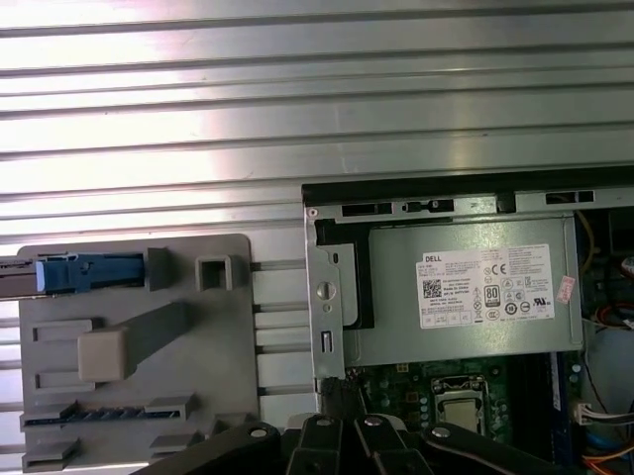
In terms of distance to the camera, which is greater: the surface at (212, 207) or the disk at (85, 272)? Of the surface at (212, 207) and the disk at (85, 272), the camera is farther from the surface at (212, 207).
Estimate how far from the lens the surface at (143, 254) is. The range from the camera to the surface at (143, 254) is 33.0 cm.
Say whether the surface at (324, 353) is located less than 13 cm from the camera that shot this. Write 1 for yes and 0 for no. 0
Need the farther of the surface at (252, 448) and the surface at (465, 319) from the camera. Of the pair the surface at (252, 448) and the surface at (465, 319), the one farther out is the surface at (465, 319).
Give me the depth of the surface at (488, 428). Looking through the camera, the surface at (488, 428) is about 35.7 cm away.
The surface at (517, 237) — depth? The surface at (517, 237) lies at roughly 22.0 cm from the camera.
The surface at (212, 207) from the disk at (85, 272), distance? The direct distance between the surface at (212, 207) and the disk at (85, 272) works out to 14.7 cm.
